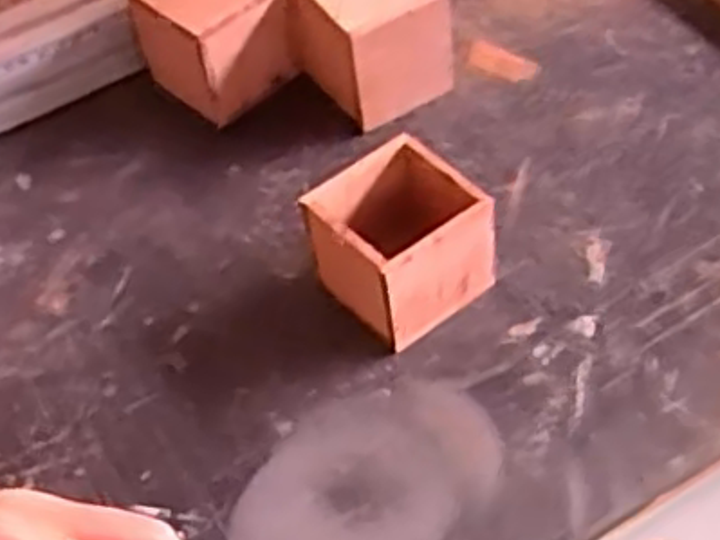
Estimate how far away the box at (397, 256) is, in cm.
49.4
